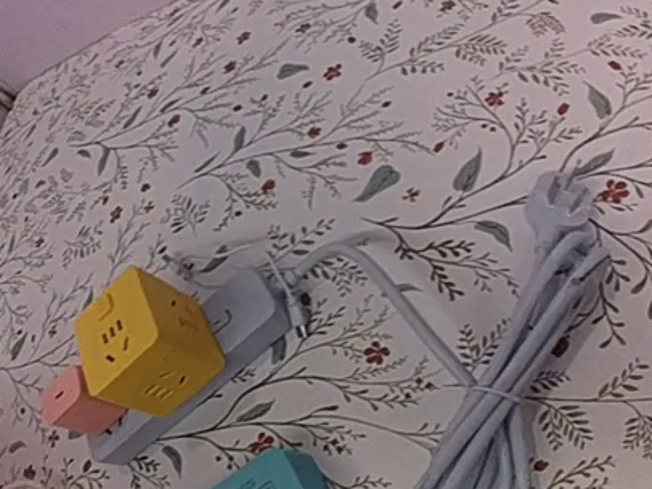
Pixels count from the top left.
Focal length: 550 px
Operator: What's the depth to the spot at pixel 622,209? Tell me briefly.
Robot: The spot at pixel 622,209 sits 27.0 centimetres from the camera.
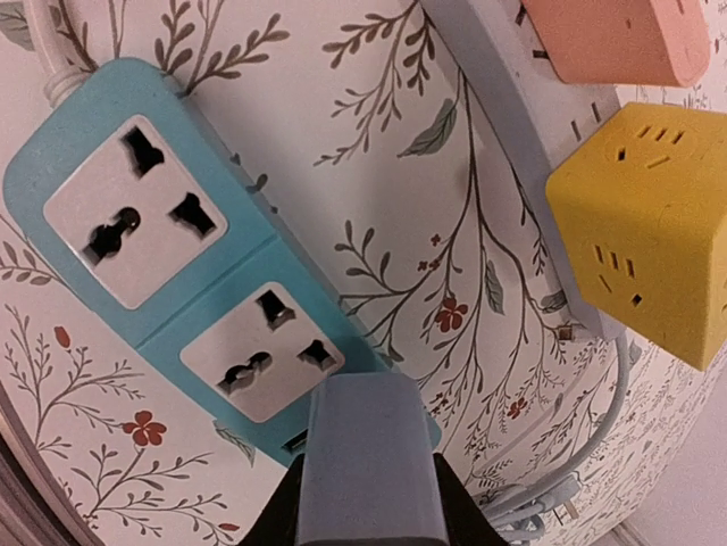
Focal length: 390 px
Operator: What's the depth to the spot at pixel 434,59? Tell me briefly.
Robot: The spot at pixel 434,59 sits 11.3 centimetres from the camera.
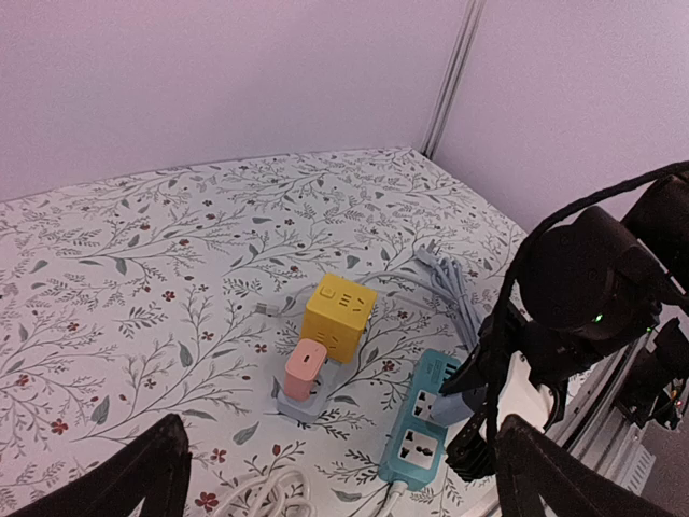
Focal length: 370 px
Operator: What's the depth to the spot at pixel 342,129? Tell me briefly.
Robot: The spot at pixel 342,129 sits 82.1 centimetres from the camera.
